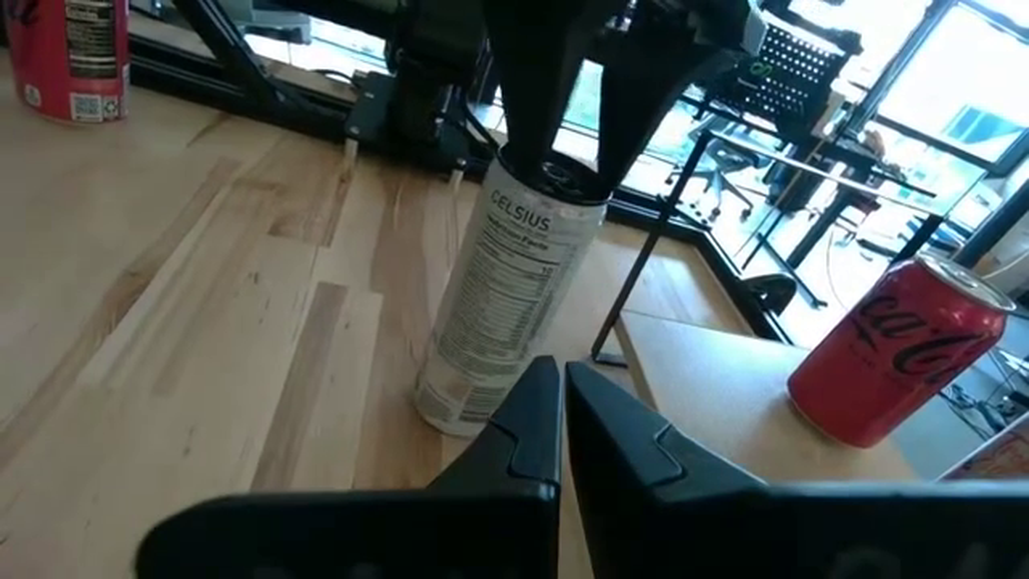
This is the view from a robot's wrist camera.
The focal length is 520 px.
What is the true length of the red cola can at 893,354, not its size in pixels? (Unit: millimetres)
About 127 millimetres.
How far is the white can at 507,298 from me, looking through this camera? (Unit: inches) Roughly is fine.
About 9 inches.
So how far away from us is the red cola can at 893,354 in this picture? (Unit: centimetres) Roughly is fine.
About 30 centimetres.
